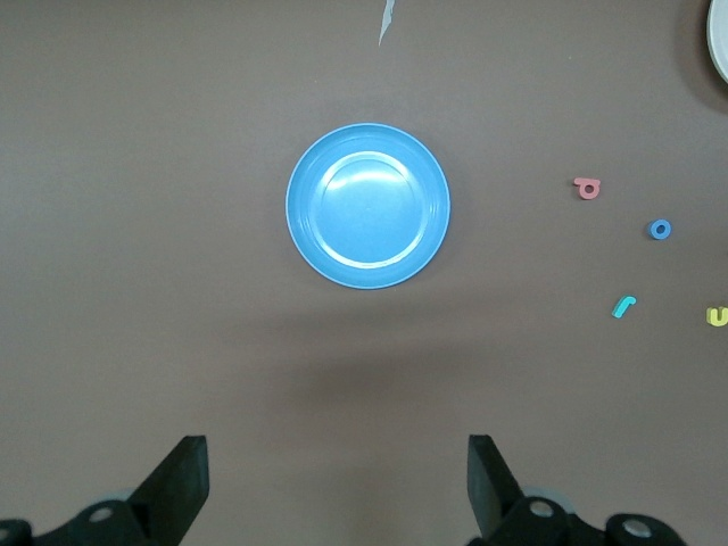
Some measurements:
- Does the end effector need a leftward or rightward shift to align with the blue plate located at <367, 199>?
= right
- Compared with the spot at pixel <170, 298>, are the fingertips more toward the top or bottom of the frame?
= bottom
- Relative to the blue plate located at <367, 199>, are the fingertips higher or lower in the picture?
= lower
